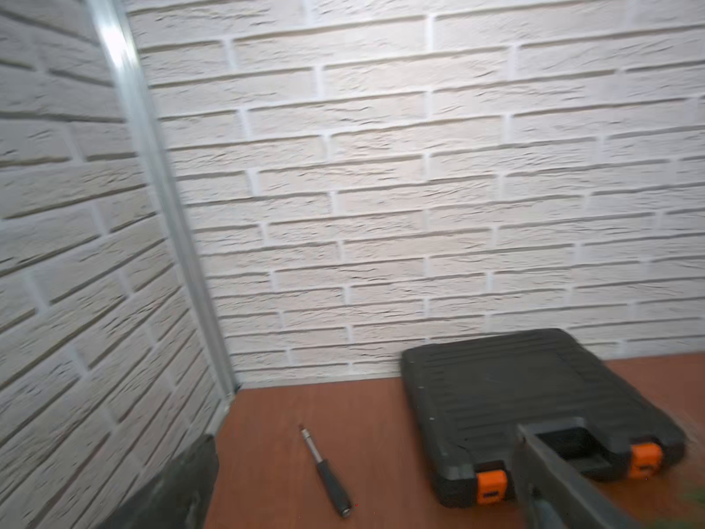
In this image, the depth of the point at (530, 183) is roughly fifty-five centimetres.
The z-distance from the camera to the point at (100, 169) is forty-two centimetres.
A string stretched from the point at (530, 183) to the point at (393, 498) would measure fifty-six centimetres.
The point at (64, 152) appears at a camera distance of thirty-eight centimetres.
The point at (420, 255) is farther from the camera than the point at (393, 498) by eighteen centimetres.
